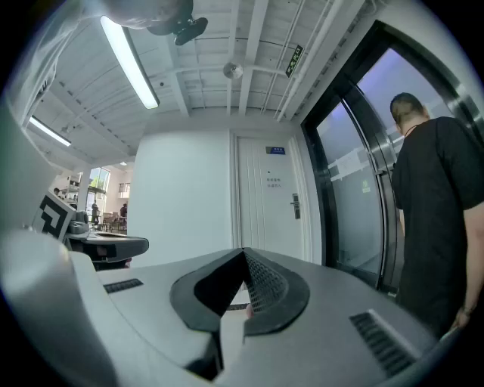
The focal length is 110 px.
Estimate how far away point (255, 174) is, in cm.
145.0
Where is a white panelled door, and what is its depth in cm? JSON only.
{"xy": [271, 203], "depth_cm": 140.5}
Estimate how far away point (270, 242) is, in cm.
131.4
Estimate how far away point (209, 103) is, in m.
1.481
